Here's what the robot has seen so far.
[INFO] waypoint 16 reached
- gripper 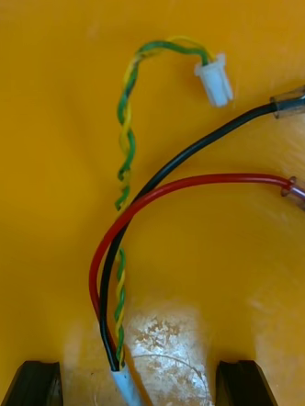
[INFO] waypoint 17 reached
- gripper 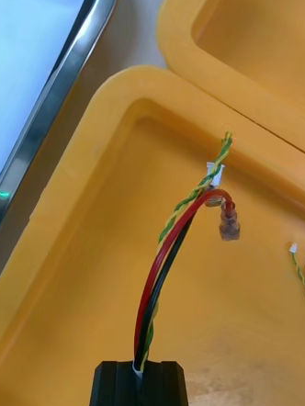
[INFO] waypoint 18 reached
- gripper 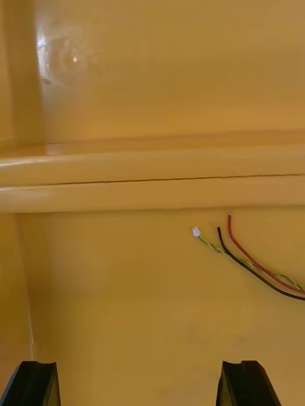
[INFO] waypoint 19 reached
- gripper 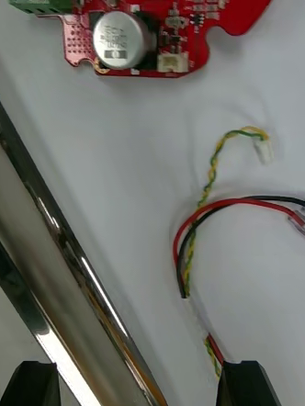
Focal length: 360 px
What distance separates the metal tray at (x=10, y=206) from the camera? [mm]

It's 142 millimetres away.

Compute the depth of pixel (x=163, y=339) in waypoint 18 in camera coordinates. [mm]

Roughly 276 millimetres.

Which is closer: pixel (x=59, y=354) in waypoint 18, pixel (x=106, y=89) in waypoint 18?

Pixel (x=106, y=89) in waypoint 18, by the look of it.

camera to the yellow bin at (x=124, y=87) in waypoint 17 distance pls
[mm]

Depth: 163 millimetres.

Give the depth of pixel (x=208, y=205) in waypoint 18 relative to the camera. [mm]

187 millimetres from the camera.

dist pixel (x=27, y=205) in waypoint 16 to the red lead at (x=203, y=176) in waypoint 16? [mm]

My estimate is 40 millimetres.

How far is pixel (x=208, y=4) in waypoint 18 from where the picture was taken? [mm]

It's about 224 millimetres away.

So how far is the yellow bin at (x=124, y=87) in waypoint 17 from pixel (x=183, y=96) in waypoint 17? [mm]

Roughly 27 millimetres.

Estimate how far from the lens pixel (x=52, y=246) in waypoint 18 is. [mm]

It's 268 millimetres away.

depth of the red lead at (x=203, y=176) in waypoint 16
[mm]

Looks like 80 millimetres.

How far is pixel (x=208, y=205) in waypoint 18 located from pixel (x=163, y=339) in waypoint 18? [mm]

Estimated: 137 millimetres.

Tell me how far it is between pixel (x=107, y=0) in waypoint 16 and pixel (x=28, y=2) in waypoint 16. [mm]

Somewhere around 15 millimetres.

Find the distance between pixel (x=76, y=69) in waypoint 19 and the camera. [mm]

The depth is 132 millimetres.

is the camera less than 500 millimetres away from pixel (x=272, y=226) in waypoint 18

Yep.

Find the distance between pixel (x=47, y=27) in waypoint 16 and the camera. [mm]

Maybe 68 millimetres.

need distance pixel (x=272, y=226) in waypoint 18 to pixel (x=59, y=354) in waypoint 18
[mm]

They're about 191 millimetres apart.

